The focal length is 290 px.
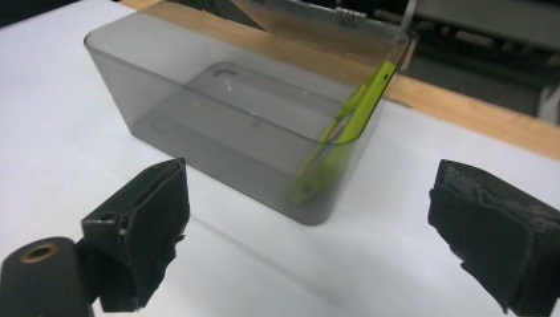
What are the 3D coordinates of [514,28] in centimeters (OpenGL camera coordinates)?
(100.6, 55.9, -123.6)

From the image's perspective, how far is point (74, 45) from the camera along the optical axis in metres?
0.401

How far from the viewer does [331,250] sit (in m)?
0.222

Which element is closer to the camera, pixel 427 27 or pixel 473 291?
pixel 473 291

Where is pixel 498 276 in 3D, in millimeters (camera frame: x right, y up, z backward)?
(51, -28, -67)

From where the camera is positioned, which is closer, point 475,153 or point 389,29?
point 389,29

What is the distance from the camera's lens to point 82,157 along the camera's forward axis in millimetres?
272

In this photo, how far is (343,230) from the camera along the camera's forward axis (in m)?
0.233

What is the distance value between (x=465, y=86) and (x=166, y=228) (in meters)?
1.713

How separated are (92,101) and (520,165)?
1.518 ft

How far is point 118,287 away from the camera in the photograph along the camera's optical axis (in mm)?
64

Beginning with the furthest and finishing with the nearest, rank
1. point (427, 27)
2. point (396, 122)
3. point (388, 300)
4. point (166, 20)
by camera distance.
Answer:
1. point (427, 27)
2. point (396, 122)
3. point (166, 20)
4. point (388, 300)

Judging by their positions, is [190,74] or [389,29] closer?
[389,29]

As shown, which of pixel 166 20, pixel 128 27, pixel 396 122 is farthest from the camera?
pixel 396 122

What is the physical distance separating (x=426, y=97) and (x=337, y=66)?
0.453 feet

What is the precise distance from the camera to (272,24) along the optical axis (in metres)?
0.326

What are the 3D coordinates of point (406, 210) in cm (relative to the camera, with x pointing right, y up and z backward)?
(10.9, -4.5, -24.7)

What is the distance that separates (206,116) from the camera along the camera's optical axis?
7.80 inches

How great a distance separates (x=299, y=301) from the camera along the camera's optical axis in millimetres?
197

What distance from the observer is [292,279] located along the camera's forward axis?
0.206 metres

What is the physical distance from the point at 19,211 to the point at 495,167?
0.432 meters

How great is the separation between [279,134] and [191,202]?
0.379 feet

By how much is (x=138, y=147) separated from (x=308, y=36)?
213mm
